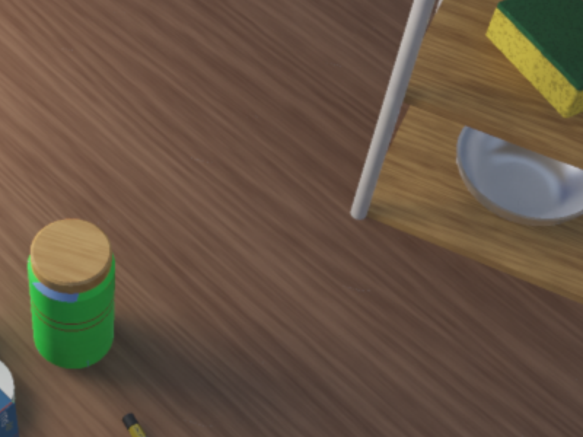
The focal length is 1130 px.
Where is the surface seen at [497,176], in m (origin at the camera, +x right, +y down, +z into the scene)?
(0.194, -0.039, 1.094)

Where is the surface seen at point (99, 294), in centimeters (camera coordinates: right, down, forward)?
(-14.5, 5.8, 84.5)

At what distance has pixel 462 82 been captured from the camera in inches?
37.27

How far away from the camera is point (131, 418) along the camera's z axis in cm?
89.2

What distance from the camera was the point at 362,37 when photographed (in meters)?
1.205

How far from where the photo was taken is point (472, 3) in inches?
39.64

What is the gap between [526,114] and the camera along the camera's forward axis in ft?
3.065

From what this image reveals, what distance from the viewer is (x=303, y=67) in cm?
116.6

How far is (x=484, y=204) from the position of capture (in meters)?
1.039

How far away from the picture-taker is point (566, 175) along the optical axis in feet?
3.605

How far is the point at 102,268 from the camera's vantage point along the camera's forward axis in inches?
32.80

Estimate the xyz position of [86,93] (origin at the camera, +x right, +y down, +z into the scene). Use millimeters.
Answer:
(-203, -124, 1105)
